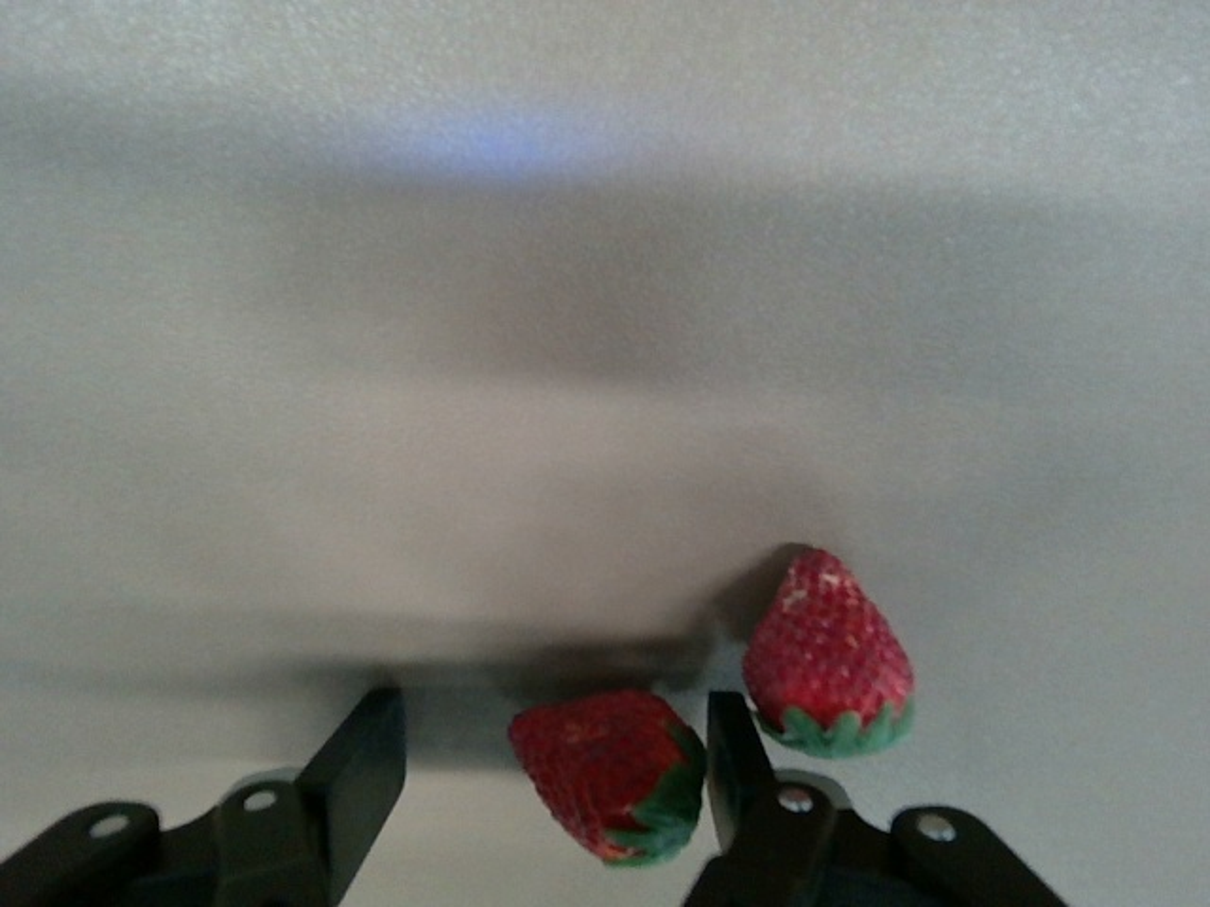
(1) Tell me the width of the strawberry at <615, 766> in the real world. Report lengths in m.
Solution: 0.031 meters wide.
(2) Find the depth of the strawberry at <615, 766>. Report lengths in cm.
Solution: Maybe 12.9 centimeters.
